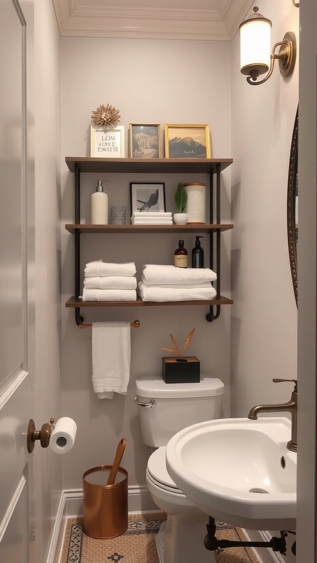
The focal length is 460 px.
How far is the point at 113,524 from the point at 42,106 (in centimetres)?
187

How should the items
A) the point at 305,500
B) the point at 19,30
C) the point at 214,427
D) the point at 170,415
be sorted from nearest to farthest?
the point at 305,500
the point at 19,30
the point at 214,427
the point at 170,415

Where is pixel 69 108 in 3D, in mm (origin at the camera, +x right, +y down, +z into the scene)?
(-455, -883, 2348)

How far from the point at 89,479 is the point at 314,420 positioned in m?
1.98

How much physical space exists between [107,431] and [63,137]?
1.54m

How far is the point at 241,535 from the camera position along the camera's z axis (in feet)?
7.10

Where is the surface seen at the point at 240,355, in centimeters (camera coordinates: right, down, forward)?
(41, 37, 228)

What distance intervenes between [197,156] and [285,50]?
2.51 ft

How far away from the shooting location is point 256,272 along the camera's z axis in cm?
203

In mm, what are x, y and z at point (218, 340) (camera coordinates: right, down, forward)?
(322, 313, 2469)

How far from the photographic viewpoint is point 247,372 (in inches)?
85.1

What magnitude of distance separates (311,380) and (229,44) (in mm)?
2265

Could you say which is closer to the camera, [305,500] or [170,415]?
[305,500]

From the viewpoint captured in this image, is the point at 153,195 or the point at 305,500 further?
the point at 153,195

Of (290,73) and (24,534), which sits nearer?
(24,534)

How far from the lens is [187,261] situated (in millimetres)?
2404

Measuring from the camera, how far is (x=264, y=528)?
114 centimetres

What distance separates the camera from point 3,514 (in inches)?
28.3

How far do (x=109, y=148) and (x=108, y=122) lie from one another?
0.41ft

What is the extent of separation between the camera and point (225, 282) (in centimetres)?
245

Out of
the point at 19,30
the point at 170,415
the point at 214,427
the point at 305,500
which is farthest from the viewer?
the point at 170,415

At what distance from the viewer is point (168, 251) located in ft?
7.93

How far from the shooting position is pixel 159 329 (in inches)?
95.5
